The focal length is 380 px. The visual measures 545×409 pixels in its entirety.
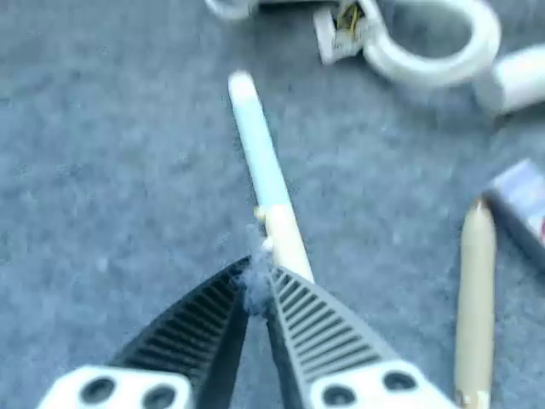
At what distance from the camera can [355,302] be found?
0.134 m

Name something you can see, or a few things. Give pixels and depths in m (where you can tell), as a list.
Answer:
- beige pen [476,306]: 0.123 m
- pull cord [429,50]
- small tag [340,29]: 0.153 m

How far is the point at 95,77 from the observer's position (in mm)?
163

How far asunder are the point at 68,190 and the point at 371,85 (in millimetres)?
125

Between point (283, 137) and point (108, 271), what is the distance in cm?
8.3

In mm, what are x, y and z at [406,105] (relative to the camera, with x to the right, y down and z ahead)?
(50, -36, 144)

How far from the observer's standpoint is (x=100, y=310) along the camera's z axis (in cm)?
14.4

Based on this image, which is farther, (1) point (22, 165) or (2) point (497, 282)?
(1) point (22, 165)

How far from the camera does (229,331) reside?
0.331 ft

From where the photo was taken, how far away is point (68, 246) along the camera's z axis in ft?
0.490

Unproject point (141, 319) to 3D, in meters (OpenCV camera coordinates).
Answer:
(-0.048, 0.043, 0.143)

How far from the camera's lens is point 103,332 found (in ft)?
0.467

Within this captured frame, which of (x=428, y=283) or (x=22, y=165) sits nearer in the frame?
(x=428, y=283)

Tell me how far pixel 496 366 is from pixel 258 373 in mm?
79

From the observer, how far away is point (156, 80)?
159mm

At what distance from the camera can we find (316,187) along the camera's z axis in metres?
0.141

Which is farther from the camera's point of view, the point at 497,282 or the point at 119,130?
the point at 119,130

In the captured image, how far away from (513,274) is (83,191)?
0.526 feet
